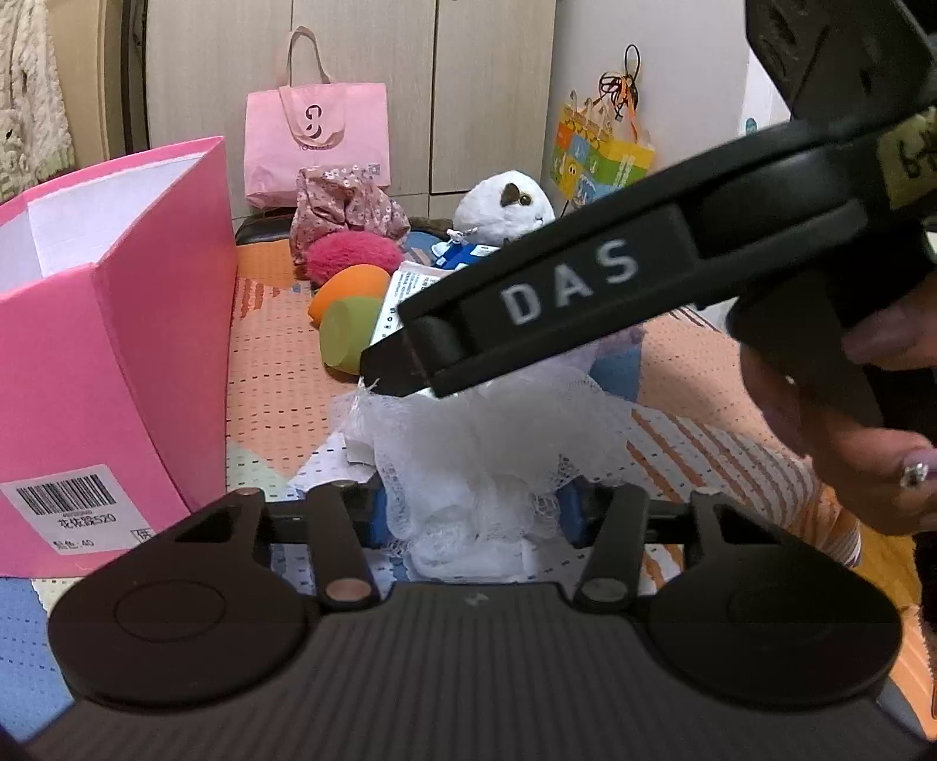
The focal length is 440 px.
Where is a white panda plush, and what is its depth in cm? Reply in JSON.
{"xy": [505, 207], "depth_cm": 32.1}
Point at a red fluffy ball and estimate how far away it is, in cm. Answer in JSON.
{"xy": [329, 254], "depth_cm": 28.1}
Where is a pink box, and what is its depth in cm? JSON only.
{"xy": [118, 260], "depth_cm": 7.6}
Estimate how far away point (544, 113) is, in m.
1.109
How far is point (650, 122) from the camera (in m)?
0.770
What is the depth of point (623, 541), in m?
0.076
